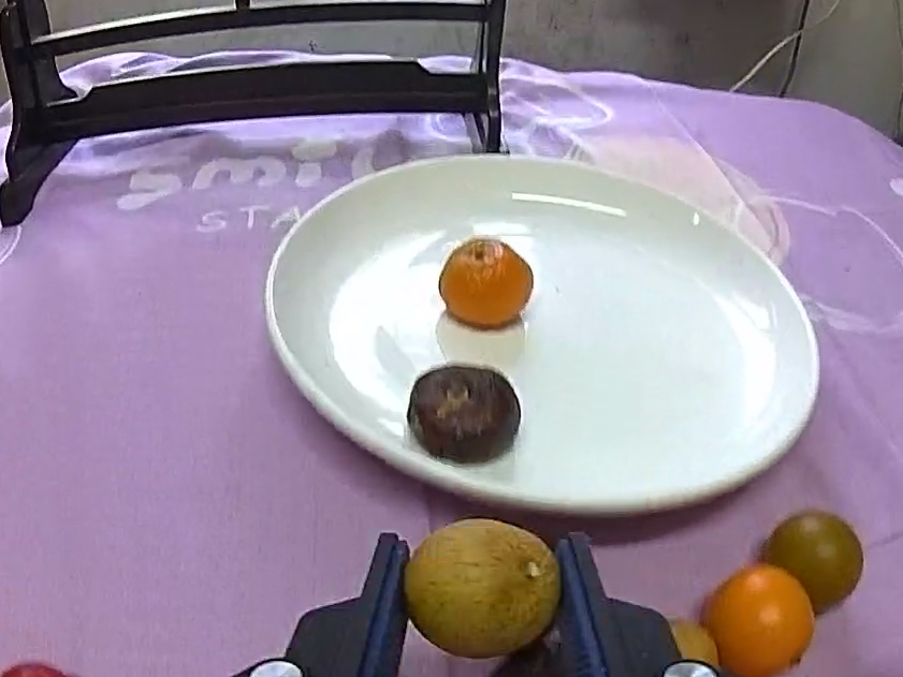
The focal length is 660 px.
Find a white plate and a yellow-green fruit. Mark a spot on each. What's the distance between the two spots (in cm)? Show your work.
White plate: pixel (704, 439), depth ~ 27.1 cm
Yellow-green fruit: pixel (481, 586), depth ~ 10.5 cm
Gap in the image plane ~ 9.7 cm
Depth gap = 27.1 - 10.5 = 16.6 cm
Straight-line distance = sqrt(gap in the image plane**2 + depth gap**2) = sqrt(9.7**2 + 16.6**2) = 19.2 cm
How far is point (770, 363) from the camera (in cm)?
29.5
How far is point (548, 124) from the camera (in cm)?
48.0
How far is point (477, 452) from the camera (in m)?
0.238
